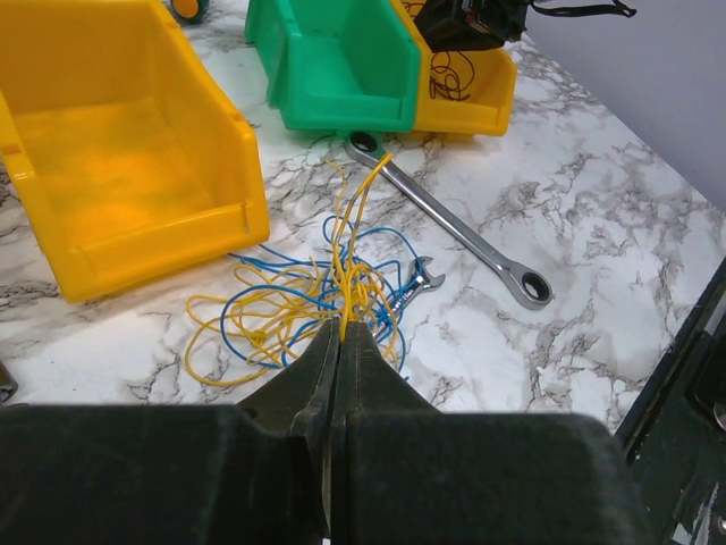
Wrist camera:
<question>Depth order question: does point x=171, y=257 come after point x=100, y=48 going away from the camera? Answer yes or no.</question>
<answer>No.</answer>
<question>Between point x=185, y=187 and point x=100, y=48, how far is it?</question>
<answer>Approximately 4.1 inches.</answer>
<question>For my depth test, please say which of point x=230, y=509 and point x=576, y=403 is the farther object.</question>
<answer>Point x=576, y=403.</answer>
